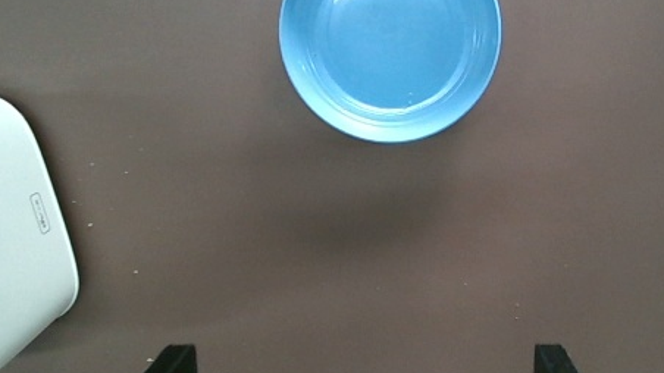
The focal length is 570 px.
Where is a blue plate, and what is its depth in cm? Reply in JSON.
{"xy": [391, 12], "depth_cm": 52.4}
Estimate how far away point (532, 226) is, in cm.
58.5
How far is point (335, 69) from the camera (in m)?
0.532
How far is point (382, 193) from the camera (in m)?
0.568
